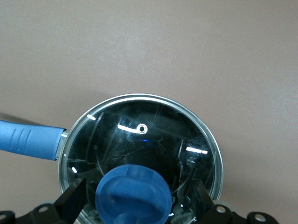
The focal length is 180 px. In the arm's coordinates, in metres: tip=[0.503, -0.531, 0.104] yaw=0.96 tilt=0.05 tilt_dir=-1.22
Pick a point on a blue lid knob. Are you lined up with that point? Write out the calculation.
Blue lid knob: pixel (133, 187)
Going straight down, the gripper lands at: (139, 182)
Error right in the picture ≈ -0.002 m
Error up in the picture ≈ 0.011 m, ignoring height (the point only appears below the landing spot because of the viewpoint)
Picture right, in the arm's axes = (cos(yaw), sin(yaw)) = (cos(0.96), sin(0.96)) = (0.574, 0.819)
Picture up, in the arm's axes = (-sin(yaw), cos(yaw)) = (-0.819, 0.574)
Move = error right × picture right + error up × picture up = -0.002 × (0.574, 0.819) + 0.011 × (-0.819, 0.574) = (-0.010, 0.005) m
New position = tip + move = (0.503, -0.531) + (-0.010, 0.005) = (0.493, -0.526) m
Distance to move = √((-0.010)² + 0.005²) = 0.011 m
Lined up (within 0.02 m)? 0.011 < 0.02, so yes
